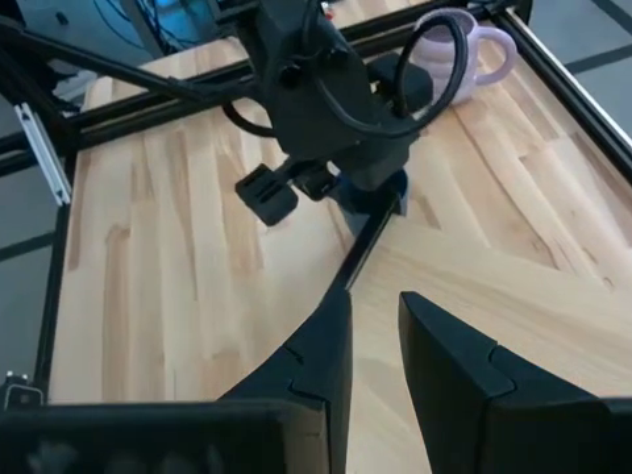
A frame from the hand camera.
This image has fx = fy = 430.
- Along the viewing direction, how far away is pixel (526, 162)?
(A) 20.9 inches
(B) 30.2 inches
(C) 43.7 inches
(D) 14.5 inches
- (A)
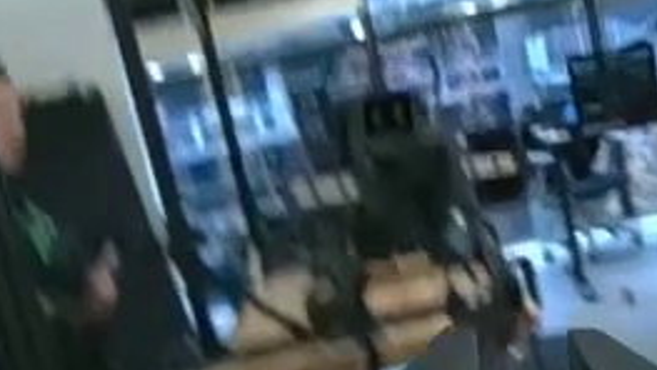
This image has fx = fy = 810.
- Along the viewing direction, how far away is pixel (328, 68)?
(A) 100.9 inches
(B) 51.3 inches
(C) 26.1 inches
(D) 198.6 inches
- (D)
